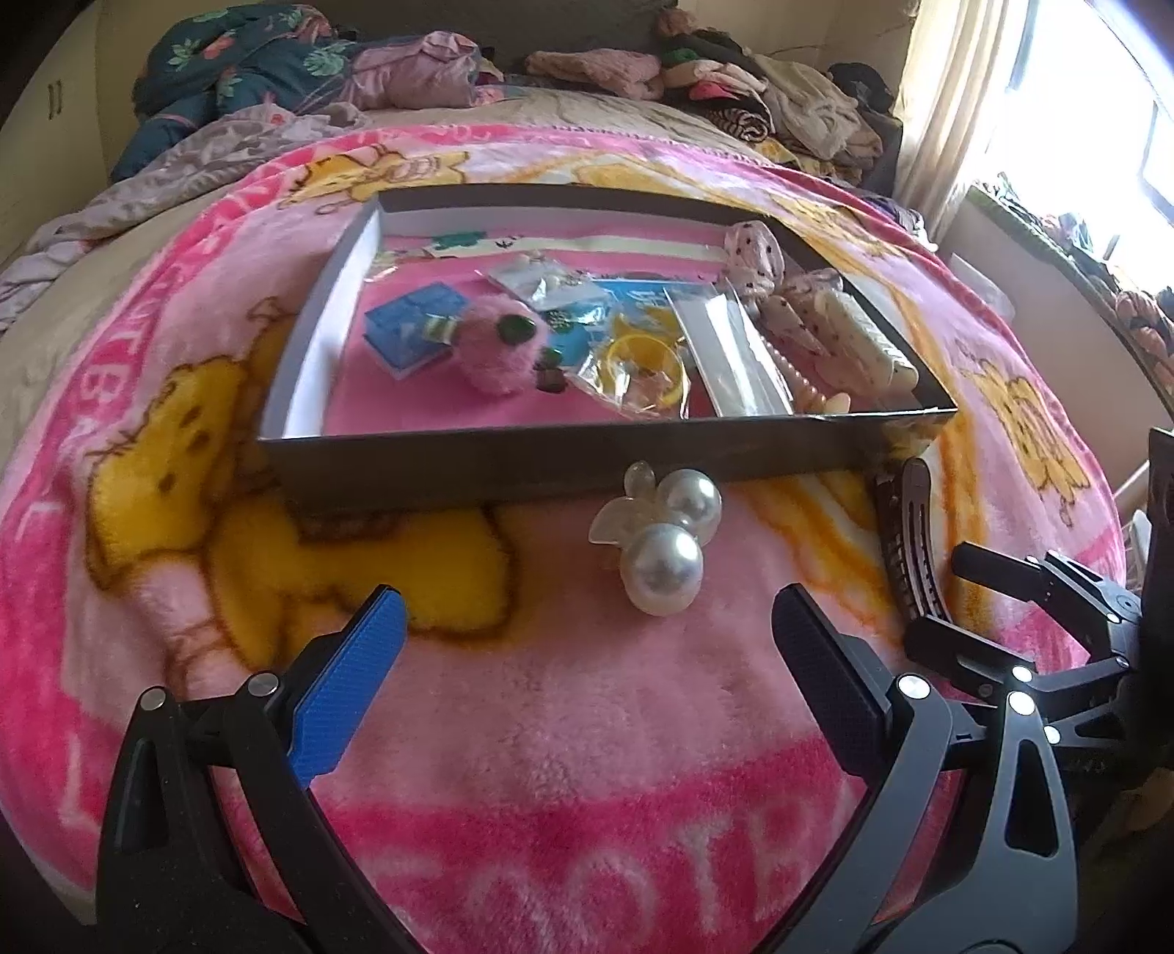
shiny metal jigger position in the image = no shiny metal jigger in view
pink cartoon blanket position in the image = [558, 734]
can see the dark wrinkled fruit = false
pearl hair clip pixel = [660, 547]
